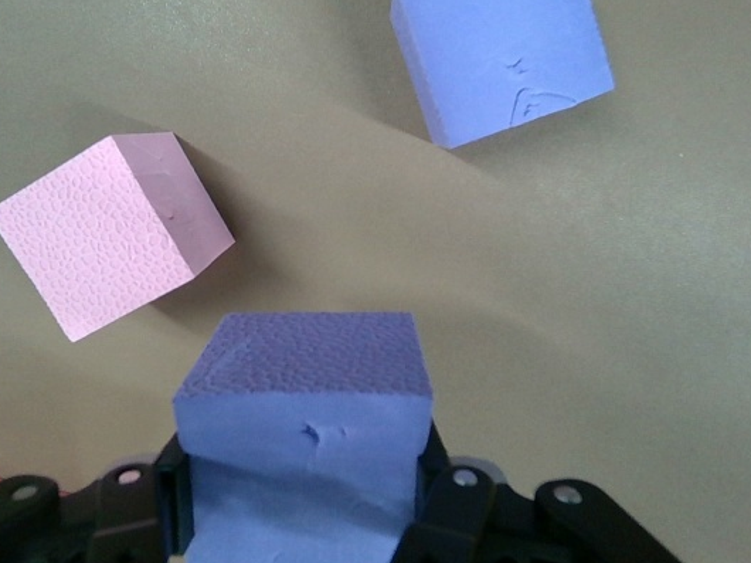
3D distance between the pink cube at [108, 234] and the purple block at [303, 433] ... 12.4 cm
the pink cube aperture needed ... 8.1 cm
